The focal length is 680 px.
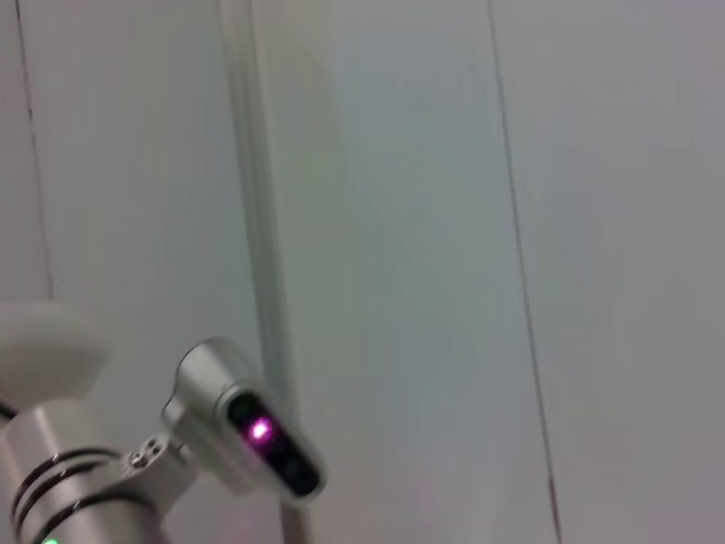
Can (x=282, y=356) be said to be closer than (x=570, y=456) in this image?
No

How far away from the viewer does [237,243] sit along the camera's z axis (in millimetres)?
1252

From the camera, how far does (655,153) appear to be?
47.0 centimetres

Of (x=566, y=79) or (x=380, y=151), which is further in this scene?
(x=380, y=151)

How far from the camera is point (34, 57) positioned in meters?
1.167

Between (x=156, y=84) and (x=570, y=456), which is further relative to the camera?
(x=156, y=84)

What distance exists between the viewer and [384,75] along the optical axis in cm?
78.8

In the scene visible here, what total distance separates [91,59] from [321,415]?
72.5 cm

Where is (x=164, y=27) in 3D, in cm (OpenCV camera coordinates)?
(-36.2, -43.6, 122.3)

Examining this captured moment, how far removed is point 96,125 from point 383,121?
62.9 cm

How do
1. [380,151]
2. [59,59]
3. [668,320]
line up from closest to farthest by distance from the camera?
[668,320], [380,151], [59,59]

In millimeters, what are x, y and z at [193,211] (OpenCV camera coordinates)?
(-317, -113, 1233)

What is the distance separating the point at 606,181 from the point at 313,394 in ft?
2.266

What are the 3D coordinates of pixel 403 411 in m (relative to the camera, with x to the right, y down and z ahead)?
(0.041, 0.166, 0.826)

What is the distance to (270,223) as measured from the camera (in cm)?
120.3

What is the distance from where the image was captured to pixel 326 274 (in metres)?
0.999

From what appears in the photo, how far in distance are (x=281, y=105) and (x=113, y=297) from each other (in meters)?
0.444

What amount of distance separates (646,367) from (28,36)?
1.124 metres

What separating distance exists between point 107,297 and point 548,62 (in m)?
0.900

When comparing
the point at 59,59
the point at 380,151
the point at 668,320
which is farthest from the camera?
the point at 59,59

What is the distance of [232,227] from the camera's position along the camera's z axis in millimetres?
1250

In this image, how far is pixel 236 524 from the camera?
1.240 meters

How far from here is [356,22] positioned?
83.8 centimetres
